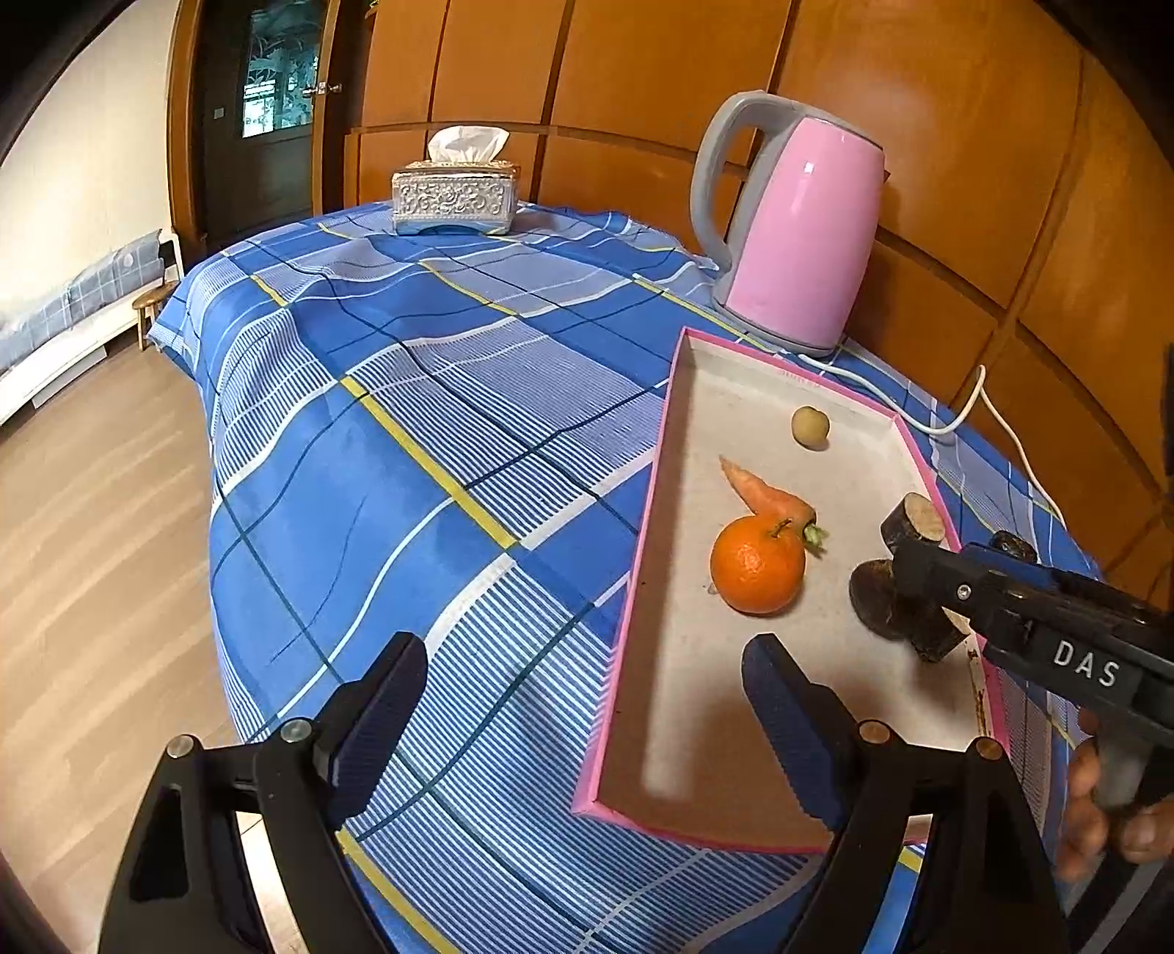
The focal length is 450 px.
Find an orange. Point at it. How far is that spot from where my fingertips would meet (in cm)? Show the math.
Where the fingertips would meet: at (582, 628), depth ~ 13.1 cm
Orange: at (756, 558), depth ~ 15.4 cm
Forward = object depth - fingertip depth = 15.4 - 13.1 = 2.3 cm
Right of the fingertips ~ 6.2 cm
Down from the fingertips ~ -1.8 cm
Total distance = sqrt(forward**2 + right**2 + down**2) = sqrt(2.3**2 + 6.2**2 + (-1.8)**2) = 6.9 cm
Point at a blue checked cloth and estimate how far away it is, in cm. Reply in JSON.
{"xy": [434, 419], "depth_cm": 22.4}
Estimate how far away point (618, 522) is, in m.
0.196
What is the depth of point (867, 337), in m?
0.458
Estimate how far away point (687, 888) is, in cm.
12.2
